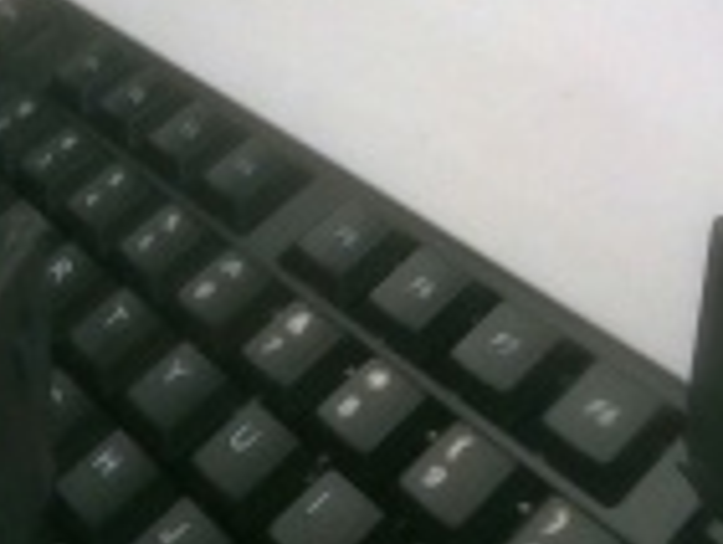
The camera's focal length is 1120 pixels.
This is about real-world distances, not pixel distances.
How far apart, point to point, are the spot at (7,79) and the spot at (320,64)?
Around 3.0in
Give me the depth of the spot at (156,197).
Around 8.6in
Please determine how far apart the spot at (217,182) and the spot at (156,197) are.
Around 0.5in
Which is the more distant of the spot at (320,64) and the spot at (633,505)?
The spot at (320,64)
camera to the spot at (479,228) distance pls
Around 9.1in
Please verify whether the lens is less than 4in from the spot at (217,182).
No
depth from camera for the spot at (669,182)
Around 9.1in
